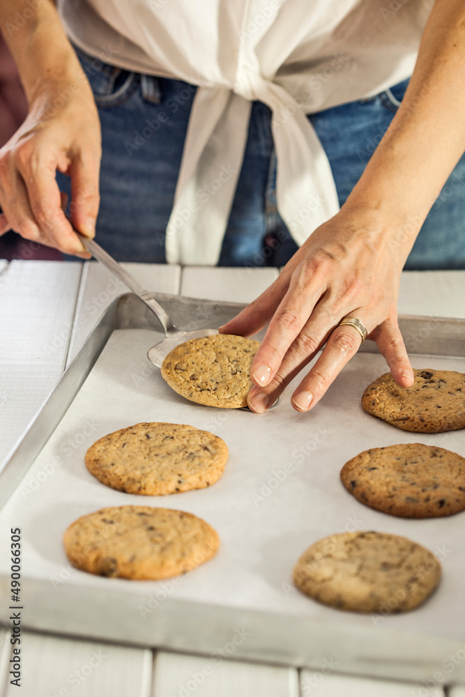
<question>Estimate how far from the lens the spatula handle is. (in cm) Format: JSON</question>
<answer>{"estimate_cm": 70.4}</answer>
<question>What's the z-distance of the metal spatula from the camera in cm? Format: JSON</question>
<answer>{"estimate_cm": 69.6}</answer>
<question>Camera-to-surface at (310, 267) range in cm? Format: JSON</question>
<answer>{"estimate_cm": 63.3}</answer>
